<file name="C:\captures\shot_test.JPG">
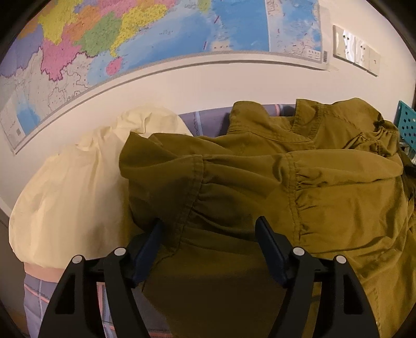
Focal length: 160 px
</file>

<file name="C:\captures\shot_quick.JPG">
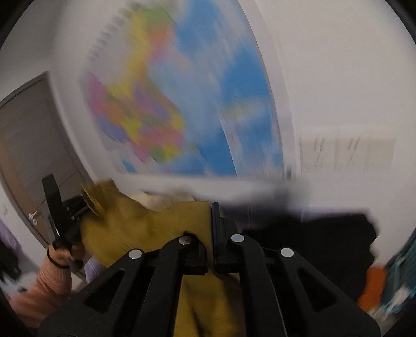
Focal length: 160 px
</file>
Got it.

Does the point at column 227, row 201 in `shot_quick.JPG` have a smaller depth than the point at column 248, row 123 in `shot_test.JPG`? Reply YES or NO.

NO

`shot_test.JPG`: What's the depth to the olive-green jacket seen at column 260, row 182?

about 5.4 inches

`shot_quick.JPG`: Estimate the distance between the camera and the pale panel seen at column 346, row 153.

about 9.5 inches

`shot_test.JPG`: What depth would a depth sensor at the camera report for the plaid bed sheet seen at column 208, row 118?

about 12.0 inches

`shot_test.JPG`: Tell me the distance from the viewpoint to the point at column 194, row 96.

about 11.0 inches

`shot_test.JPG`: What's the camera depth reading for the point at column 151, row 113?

about 9.7 inches

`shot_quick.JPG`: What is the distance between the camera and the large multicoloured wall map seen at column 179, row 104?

about 15.0 inches

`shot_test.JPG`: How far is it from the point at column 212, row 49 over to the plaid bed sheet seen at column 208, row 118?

about 5.5 inches

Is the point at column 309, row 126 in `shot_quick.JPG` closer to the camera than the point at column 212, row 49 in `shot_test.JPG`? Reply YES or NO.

NO

